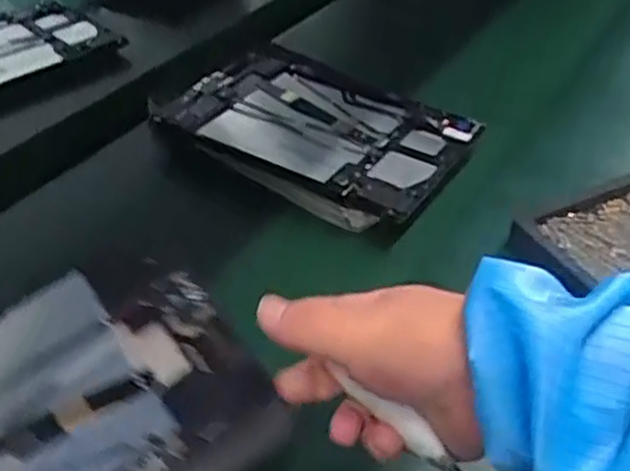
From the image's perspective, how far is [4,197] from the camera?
639 millimetres

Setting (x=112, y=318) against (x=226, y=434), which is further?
(x=112, y=318)

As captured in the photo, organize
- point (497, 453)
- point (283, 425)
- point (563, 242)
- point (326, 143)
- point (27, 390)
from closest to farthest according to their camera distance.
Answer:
point (497, 453) < point (283, 425) < point (27, 390) < point (563, 242) < point (326, 143)

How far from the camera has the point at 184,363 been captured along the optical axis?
34.4 cm

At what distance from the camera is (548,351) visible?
0.25 meters

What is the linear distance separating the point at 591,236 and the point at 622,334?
0.25 metres

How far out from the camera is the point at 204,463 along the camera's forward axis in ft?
1.04

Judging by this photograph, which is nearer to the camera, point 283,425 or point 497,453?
point 497,453

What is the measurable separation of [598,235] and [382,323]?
0.26 meters

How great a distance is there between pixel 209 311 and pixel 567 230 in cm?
27.0

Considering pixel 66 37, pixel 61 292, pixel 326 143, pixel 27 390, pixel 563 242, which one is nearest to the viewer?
pixel 27 390

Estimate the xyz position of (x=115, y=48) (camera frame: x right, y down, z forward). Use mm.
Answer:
(-208, -195, 756)

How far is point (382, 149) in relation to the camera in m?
0.57

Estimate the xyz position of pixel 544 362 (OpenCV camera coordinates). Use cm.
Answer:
(7.9, 4.4, 25.2)

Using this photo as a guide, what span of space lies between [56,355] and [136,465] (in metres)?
0.08

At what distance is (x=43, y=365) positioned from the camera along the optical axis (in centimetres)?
36.4

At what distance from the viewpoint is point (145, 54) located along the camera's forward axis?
920 mm

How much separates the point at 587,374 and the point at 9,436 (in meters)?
0.26

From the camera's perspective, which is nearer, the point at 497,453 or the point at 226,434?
the point at 497,453

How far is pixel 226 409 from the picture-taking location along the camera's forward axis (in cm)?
32.7

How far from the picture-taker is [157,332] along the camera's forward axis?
0.36m

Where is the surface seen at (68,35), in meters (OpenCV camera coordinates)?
(-0.258, -0.210, 0.761)

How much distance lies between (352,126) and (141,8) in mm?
408
